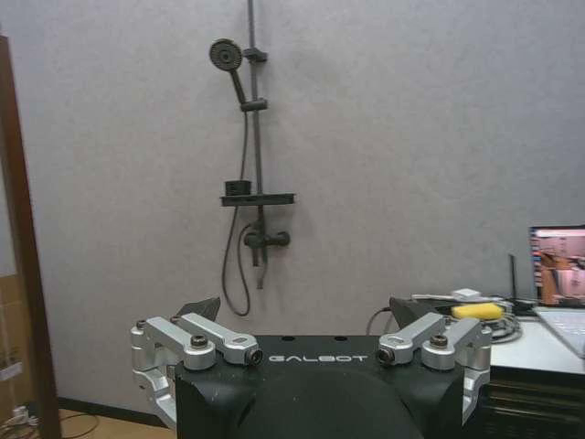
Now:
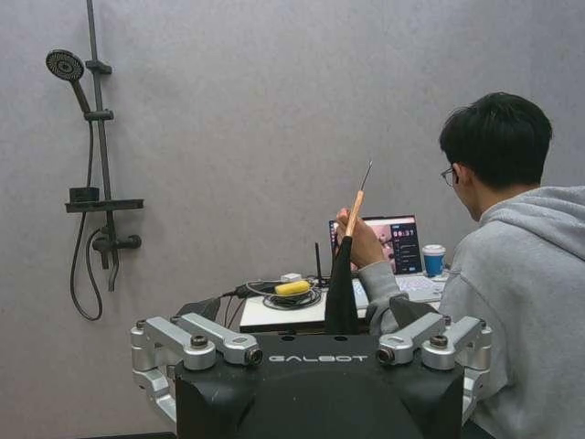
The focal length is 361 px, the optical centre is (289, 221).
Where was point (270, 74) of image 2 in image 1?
[448, 41]
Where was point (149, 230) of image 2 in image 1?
[299, 228]
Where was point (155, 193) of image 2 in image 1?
[307, 187]
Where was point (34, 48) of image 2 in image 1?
[198, 45]
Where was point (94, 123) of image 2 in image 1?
[249, 113]
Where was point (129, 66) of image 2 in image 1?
[285, 50]
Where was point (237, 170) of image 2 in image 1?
[401, 161]
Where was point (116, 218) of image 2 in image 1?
[267, 213]
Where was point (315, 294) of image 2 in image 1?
[512, 324]
